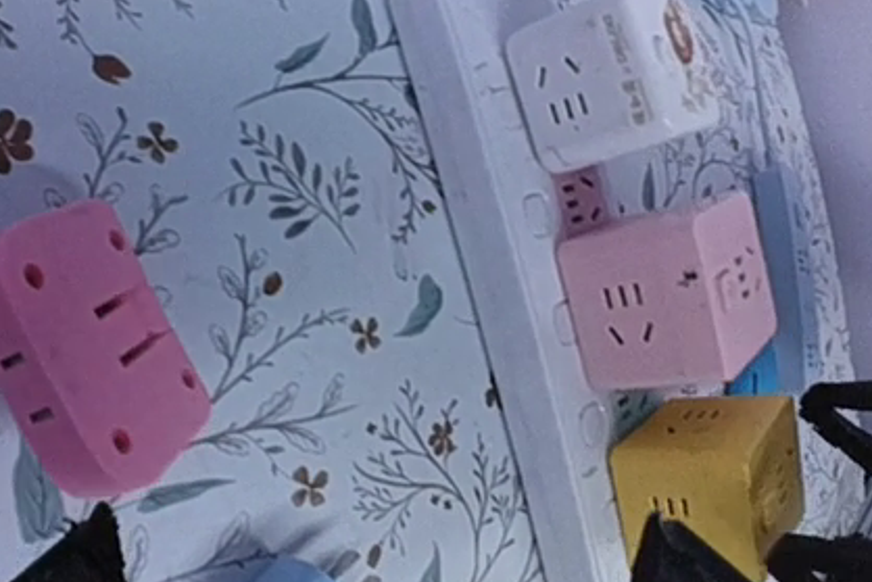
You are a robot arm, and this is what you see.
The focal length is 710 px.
Moving your eyes downward from the top of the picture, which do you hit first: the white socket strip or the pink plug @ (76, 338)?
A) the white socket strip
B) the pink plug
A)

In a camera frame with z pointing forward, is the z-offset from the white socket block @ (614, 71) to the pink plug negative or positive?
A) negative
B) positive
A)

Which way, right or left, should the view swing so the shot moves off the white socket block @ (614, 71) and onto the white socket strip?
A) left
B) right
A)

Moving from the white socket strip to the white socket block @ (614, 71), does the horizontal pixel coordinate increase?
A) no
B) yes
B)

If the gripper ignored the item closer to the image's top edge, which of the white socket strip or the pink plug would it pick?
A) the white socket strip
B) the pink plug
B)

If something struck the pink plug on its left as seen in the photo, would the pink plug move toward the middle or the edge of the frame?
A) the middle
B) the edge
A)

